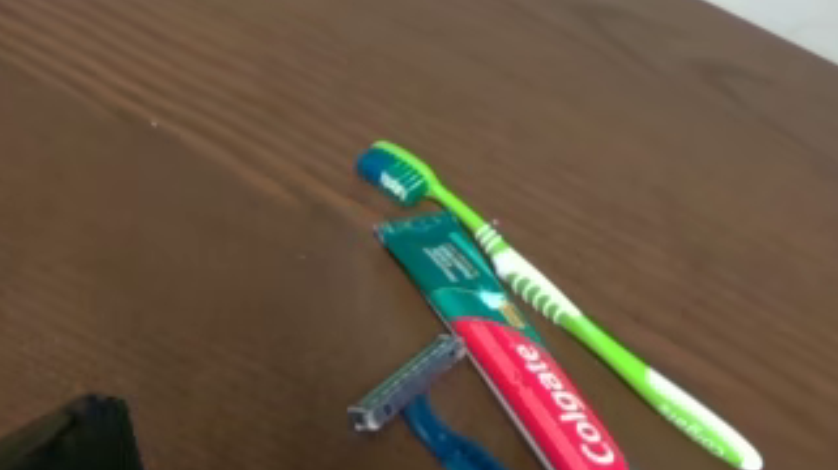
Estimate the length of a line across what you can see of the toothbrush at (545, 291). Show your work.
Real size ~ 18.3 cm
Opposite edges: (369, 151), (762, 463)
Apparent size = sqrt((762 - 369)**2 + (463 - 151)**2) = 502 px
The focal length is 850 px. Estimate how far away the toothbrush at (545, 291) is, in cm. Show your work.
Depth = focal length * real size / apparent size = 850 * 18.3 / 502 = 31.0 cm
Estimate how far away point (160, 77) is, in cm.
33.7
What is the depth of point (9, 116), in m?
0.294
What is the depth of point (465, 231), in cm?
32.5
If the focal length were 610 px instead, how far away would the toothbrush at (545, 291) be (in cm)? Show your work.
Depth = focal length * real size / apparent size = 610 * 18.3 / 502 = 22.2 cm
